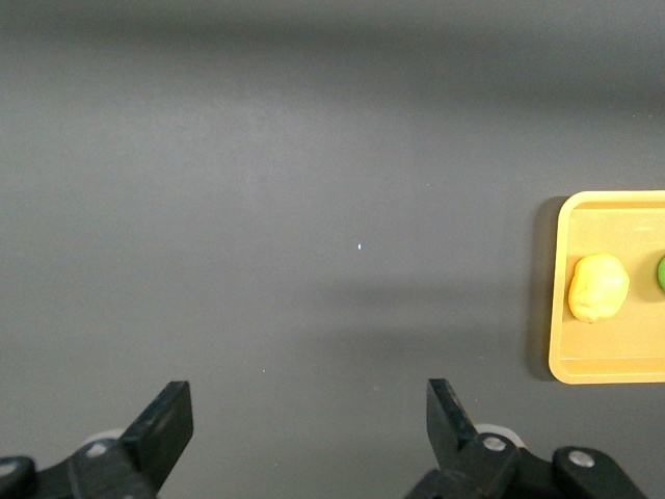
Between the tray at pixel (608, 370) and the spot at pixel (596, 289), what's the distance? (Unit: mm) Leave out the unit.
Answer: 138
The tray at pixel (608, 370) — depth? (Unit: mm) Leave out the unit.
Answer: 565
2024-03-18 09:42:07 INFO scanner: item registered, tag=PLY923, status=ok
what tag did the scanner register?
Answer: the scanner registered tag PLY923.
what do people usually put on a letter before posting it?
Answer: a stamp
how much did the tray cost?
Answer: i can't tell the price from the photo.
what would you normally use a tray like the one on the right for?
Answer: it's normally used for holding or carrying small items.
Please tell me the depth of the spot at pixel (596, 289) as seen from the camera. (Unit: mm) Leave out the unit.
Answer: 515
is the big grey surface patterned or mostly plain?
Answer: it's mostly plain, with just a few tiny light specks.
